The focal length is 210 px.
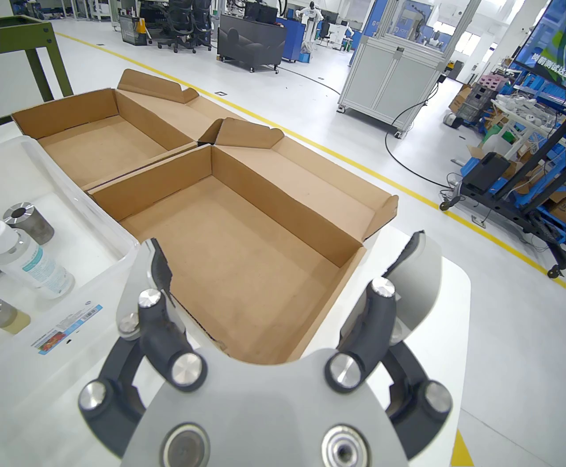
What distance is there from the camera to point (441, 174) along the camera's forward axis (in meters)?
2.110

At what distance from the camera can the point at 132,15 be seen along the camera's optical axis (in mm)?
3043

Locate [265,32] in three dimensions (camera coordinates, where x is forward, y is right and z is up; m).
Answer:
(2.976, -0.157, 2.854)

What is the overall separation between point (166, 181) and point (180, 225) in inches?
3.16

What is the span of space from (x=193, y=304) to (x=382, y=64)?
10.123 ft

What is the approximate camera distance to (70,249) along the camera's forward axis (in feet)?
0.949

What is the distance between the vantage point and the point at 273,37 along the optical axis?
318.5 cm

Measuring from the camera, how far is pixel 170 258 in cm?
30.8

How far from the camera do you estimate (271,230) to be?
0.375 meters

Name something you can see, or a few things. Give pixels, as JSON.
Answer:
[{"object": "cylinder", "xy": [29, 223]}]

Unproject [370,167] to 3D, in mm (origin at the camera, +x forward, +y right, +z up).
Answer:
(1893, 855, 522)

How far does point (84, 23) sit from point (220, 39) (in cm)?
356.8

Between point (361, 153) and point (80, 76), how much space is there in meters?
3.033

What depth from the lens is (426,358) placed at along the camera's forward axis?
292mm

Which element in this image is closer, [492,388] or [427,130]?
[492,388]

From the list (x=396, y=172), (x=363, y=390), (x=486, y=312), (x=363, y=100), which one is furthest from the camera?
(x=363, y=100)

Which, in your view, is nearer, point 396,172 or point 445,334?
point 445,334

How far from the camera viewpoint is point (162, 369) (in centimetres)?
6.3
